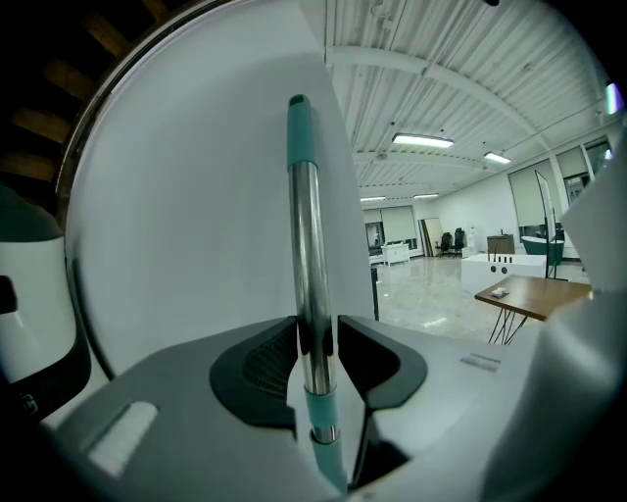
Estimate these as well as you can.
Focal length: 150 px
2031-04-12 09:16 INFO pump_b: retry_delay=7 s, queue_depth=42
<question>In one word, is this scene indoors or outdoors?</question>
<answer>Indoors</answer>
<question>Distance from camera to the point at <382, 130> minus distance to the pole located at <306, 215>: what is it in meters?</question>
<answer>1.84</answer>
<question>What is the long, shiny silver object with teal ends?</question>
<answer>It looks like a metal pole or handle.</answer>
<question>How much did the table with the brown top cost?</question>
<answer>I can't tell what the table cost from a photo.</answer>
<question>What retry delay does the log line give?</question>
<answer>The log line gives a retry delay of 7 s.</answer>
